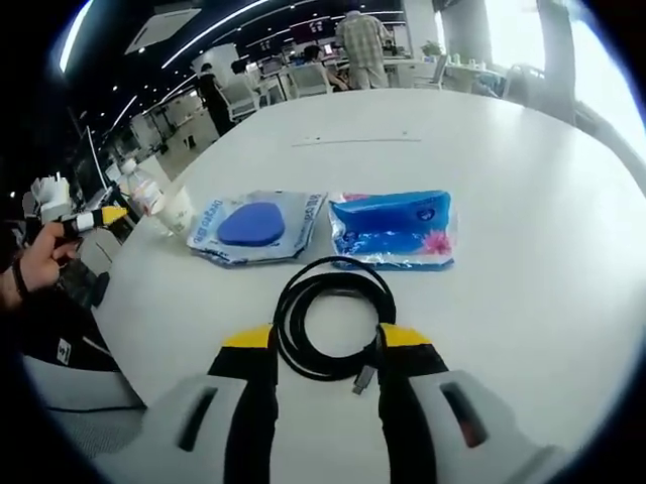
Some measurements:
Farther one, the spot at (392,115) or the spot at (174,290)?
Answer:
spot at (392,115)
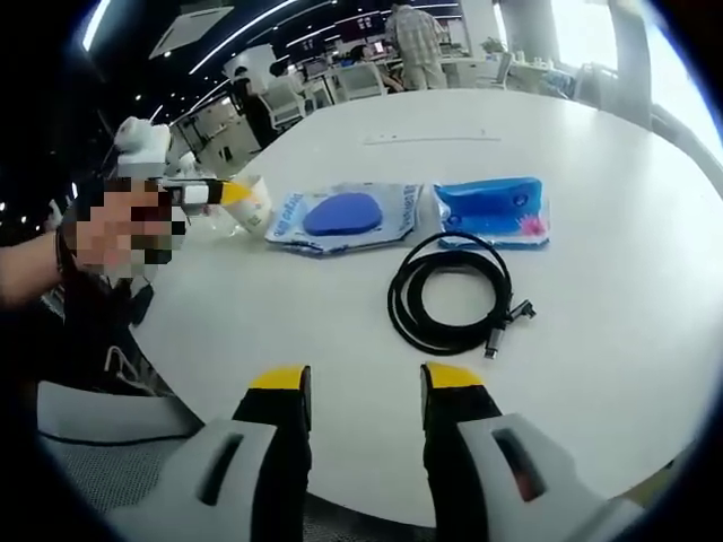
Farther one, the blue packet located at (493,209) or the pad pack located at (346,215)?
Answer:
pad pack
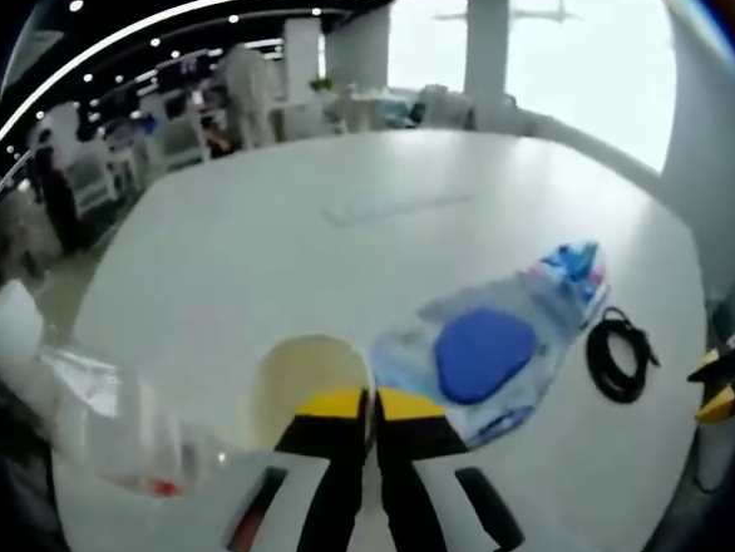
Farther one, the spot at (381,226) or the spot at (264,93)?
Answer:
spot at (264,93)
